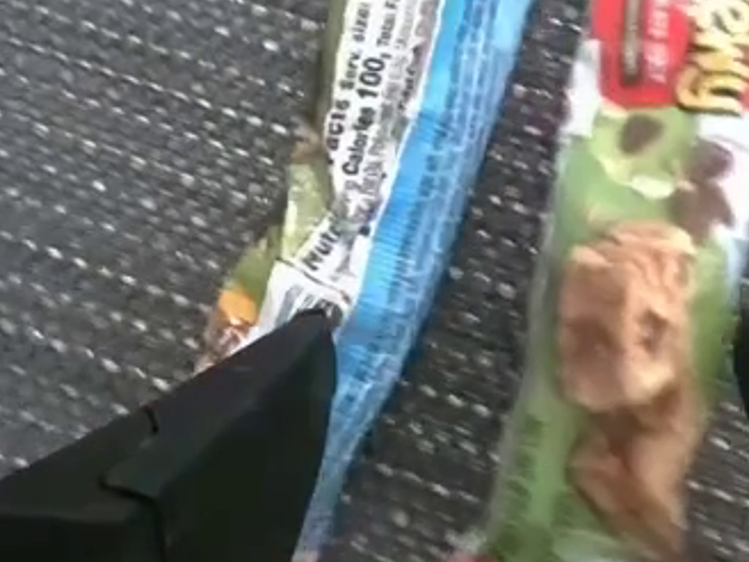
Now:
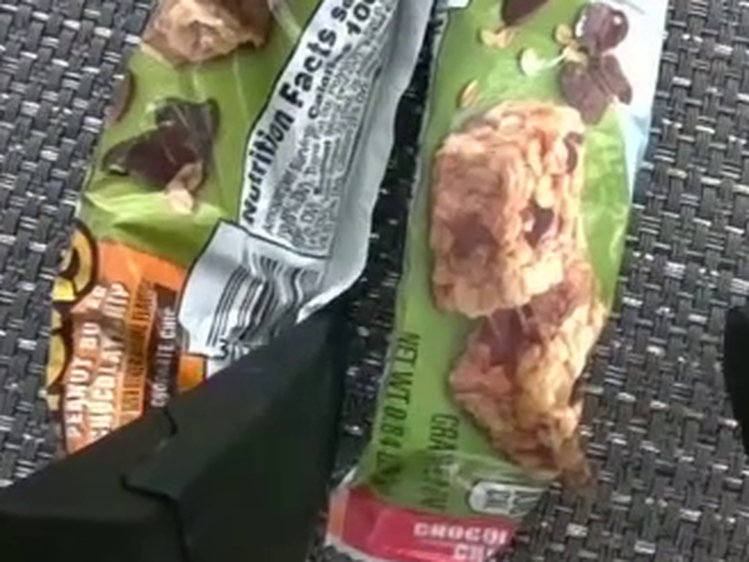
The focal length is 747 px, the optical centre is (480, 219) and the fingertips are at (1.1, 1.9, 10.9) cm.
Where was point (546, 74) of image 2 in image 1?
[661, 200]
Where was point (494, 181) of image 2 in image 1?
[615, 290]
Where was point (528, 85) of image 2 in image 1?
[645, 208]
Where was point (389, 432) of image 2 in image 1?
[515, 509]
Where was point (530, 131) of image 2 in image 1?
[647, 249]
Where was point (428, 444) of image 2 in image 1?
[548, 521]
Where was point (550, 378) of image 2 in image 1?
[658, 467]
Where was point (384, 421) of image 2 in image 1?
[508, 498]
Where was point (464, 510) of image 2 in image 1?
out of view
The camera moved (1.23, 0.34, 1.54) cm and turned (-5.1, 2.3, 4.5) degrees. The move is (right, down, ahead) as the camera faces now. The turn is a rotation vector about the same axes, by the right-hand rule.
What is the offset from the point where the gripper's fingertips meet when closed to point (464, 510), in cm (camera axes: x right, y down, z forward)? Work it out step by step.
Same point in image 1: out of view, so can't triangulate
Depth ≈ 9.3 cm
Right of the camera = (x − centre x) × depth ÷ focal length = (464 − 480) × 9.3 ÷ 747 = -0.2 cm
Down from the camera = (y − centre y) × depth ÷ focal length = (510 − 219) × 9.3 ÷ 747 = 3.6 cm
Offset = (right, down, depth) − fingertips = (-0.2, 3.6, 9.3) − (1.1, 1.9, 10.9) = (-1.3, 1.7, -1.6) cm
Between the fingers? maybe
